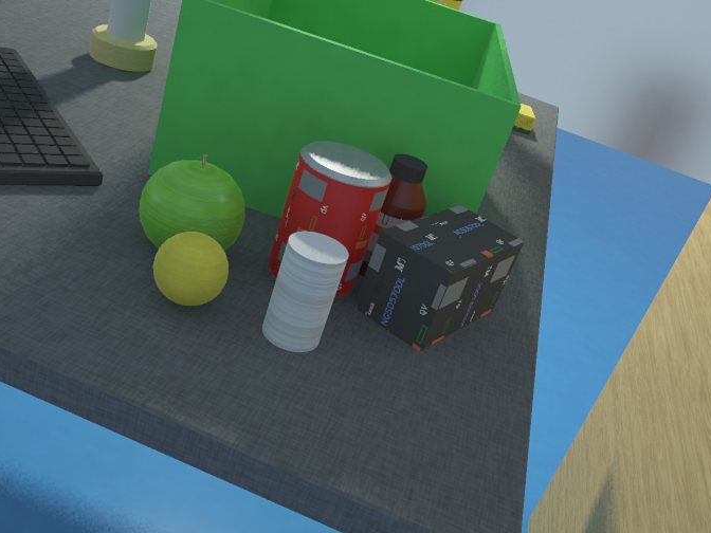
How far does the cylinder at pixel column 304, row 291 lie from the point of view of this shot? 55.0 cm
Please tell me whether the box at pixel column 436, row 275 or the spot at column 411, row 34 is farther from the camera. the spot at column 411, row 34
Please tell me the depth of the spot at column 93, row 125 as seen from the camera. 80.8 cm
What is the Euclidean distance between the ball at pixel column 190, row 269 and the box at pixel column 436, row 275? 18.0 cm
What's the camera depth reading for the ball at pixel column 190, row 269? 55.1 cm
